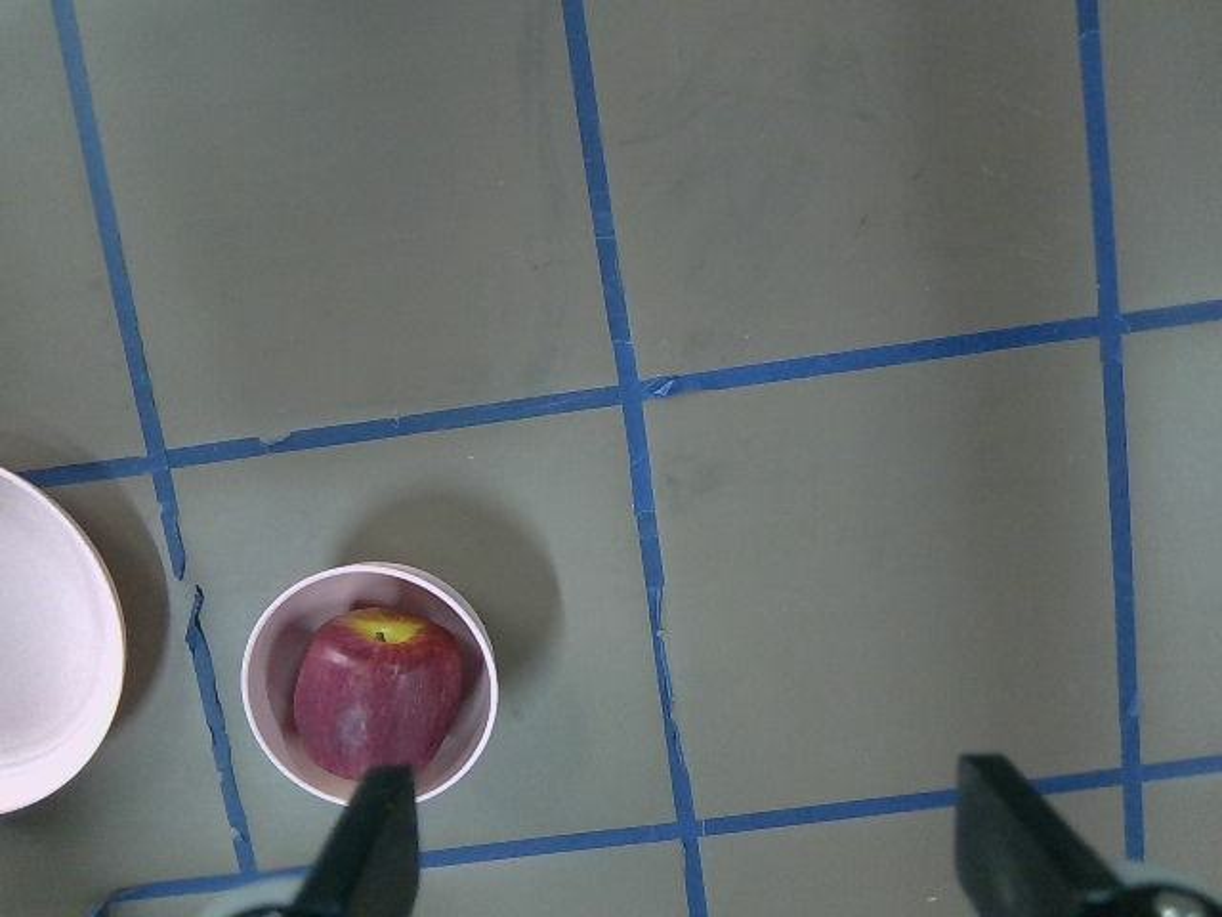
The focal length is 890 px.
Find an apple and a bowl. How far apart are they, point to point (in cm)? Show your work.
Apple: pixel (379, 679), depth: about 40.5 cm
Bowl: pixel (62, 616), depth: about 46.2 cm
Gap in the image plane: about 18.3 cm
Depth gap = 46.2 - 40.5 = 5.7 cm
Total distance = sqrt(gap in the image plane^2 + depth gap^2) = sqrt(18.3^2 + 5.7^2) = 19.2 cm
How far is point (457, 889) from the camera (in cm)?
49.0
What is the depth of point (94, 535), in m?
0.459
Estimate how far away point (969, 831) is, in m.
0.141
